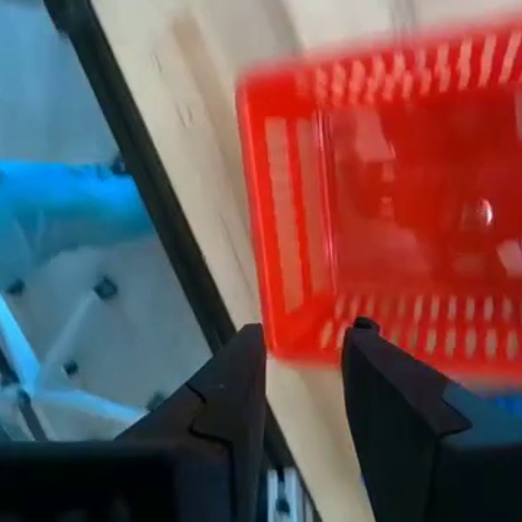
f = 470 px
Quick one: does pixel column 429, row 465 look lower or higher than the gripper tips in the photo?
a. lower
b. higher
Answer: a
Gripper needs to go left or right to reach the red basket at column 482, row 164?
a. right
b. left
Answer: a
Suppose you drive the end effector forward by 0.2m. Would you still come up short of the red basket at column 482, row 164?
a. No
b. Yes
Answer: a
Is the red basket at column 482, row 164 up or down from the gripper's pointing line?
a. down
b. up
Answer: b
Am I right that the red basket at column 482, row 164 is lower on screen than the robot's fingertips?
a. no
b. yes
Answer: a
